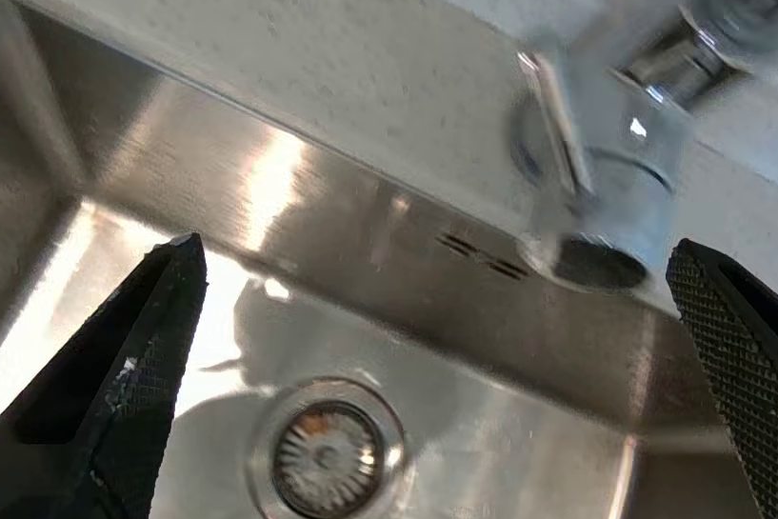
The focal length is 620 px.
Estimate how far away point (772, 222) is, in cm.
33.3
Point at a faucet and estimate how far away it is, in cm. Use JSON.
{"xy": [606, 119], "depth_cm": 21.0}
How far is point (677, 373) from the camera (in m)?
0.37
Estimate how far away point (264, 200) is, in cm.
34.3
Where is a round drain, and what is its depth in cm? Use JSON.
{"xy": [327, 462], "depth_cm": 45.2}
